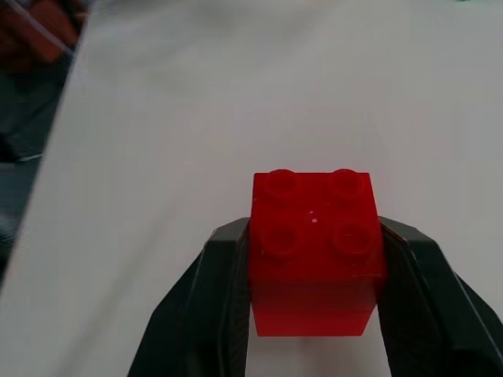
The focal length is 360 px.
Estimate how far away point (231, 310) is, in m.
0.062
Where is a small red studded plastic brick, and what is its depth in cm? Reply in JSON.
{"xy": [313, 251], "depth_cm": 8.1}
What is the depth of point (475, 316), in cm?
6.0
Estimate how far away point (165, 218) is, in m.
0.170
